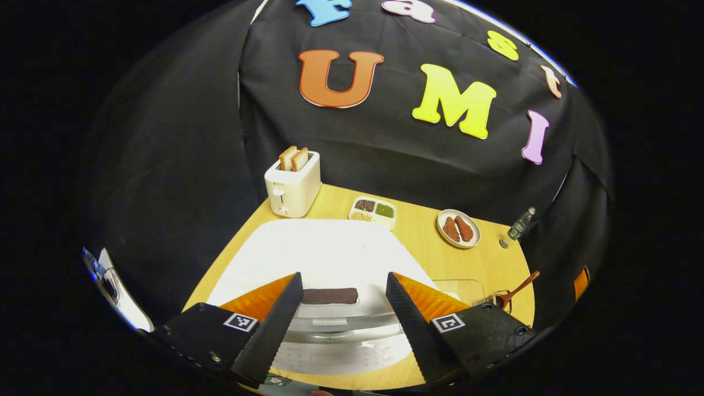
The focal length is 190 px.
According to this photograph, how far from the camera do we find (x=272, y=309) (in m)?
0.08

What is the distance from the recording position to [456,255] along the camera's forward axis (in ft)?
1.56

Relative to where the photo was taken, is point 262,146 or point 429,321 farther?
point 262,146

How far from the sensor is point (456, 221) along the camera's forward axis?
23.19 inches

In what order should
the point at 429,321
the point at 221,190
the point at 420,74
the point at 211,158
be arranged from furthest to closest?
the point at 221,190 > the point at 211,158 > the point at 420,74 > the point at 429,321

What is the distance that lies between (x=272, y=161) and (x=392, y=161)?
514 millimetres

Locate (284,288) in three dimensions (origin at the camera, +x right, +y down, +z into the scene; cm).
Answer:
(-5.0, 7.6, 11.3)

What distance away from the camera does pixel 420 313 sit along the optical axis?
0.08 m

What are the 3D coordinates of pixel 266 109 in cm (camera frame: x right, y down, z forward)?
(-34.0, -40.1, 58.3)

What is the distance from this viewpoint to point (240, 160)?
2.213ft

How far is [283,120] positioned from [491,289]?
3.264ft

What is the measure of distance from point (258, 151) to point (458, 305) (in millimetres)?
848

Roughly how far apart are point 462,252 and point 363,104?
26.26 inches

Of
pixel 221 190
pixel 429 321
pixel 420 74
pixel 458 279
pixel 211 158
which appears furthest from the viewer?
pixel 221 190

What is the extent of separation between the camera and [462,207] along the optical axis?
734mm

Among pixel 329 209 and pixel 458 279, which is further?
pixel 329 209

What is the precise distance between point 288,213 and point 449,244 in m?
0.52

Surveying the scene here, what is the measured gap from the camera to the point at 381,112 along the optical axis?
58.3 cm

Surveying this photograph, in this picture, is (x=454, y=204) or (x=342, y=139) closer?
(x=342, y=139)

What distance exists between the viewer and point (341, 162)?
0.71 m

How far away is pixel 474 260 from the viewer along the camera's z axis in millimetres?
459

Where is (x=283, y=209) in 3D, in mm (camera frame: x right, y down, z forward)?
(-206, 37, 516)

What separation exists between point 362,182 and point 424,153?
11.31 inches
